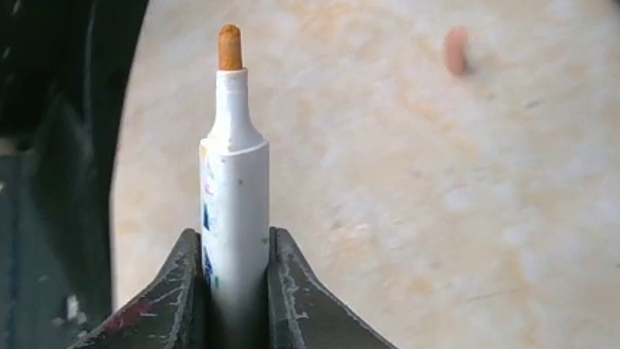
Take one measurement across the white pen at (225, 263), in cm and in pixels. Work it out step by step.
Real size: about 1.2 cm
Endpoints: (202, 263), (267, 263)
Size in the image = 267 - 202 = 65 px
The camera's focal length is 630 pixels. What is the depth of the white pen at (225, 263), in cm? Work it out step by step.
Depth = focal length * real size / size in the image = 630 * 1.2 / 65 = 11.6 cm
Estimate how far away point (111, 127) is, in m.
0.207
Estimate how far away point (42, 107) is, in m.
0.228
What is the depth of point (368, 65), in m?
0.434
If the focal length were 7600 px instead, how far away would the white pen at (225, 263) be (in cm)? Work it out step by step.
Depth = focal length * real size / size in the image = 7600 * 1.2 / 65 = 140.3 cm
